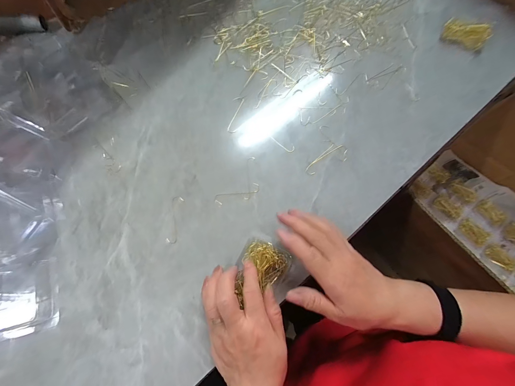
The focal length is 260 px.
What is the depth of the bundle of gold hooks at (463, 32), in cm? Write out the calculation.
Endpoints: (442, 28), (491, 36)
Physical size ≈ 8.4 cm
Size in the image = √((491 − 442)² + (36 − 28)²) = 50 px
Distance = focal length × physical size ÷ size in the image = 260 × 8.4 ÷ 50 = 43.7 cm
